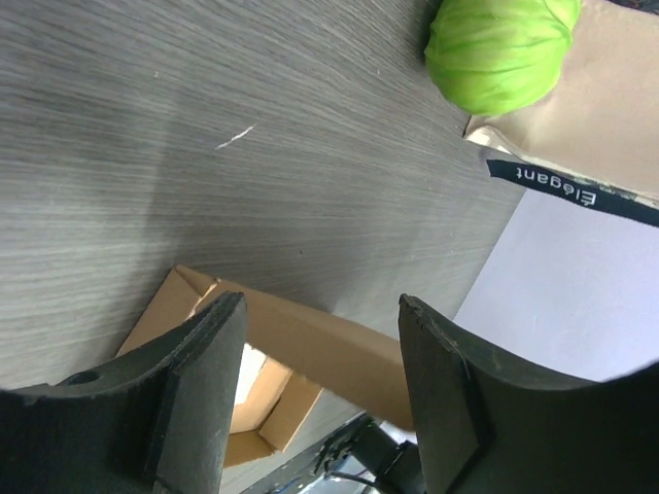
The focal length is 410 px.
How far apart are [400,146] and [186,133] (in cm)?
19.1

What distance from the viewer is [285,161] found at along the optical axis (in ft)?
0.781

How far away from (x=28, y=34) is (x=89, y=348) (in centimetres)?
14.0

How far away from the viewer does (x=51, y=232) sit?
15.9 cm

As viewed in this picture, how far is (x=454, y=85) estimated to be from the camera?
0.838ft

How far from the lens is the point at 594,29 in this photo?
34.7 cm

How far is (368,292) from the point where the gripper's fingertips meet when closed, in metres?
0.280

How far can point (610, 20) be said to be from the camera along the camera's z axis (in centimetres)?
33.8

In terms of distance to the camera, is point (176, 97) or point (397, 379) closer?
point (397, 379)

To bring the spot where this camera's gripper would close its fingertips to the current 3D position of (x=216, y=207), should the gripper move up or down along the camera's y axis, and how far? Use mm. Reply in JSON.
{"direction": "up", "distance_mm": 41}

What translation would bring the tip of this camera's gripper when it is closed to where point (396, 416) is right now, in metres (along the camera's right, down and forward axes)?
(0.026, 0.039, -0.012)

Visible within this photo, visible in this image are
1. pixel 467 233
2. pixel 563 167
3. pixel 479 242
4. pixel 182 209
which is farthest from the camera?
pixel 479 242

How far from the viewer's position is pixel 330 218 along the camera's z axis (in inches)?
11.91

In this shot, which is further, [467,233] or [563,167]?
[467,233]

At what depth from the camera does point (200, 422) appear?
0.299 ft

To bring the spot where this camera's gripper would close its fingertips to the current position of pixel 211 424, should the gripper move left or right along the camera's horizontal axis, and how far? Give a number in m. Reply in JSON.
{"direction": "left", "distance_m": 0.026}

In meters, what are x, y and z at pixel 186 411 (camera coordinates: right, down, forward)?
(-0.029, 0.033, 0.082)

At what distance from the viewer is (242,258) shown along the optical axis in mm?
252

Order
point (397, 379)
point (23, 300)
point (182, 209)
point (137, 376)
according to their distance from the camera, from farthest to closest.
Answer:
point (182, 209) → point (23, 300) → point (397, 379) → point (137, 376)

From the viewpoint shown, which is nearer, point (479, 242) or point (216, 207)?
point (216, 207)

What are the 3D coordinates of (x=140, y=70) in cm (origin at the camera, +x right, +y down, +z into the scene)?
(-7.3, -6.9, 15.4)

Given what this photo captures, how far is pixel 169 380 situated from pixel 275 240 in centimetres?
19.7

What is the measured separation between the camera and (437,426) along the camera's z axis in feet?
0.307

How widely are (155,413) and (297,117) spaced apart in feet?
0.621

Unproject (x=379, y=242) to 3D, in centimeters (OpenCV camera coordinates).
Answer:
(4.6, -0.6, 38.5)

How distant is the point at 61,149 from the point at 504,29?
22.9cm

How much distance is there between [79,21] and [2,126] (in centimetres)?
4.3
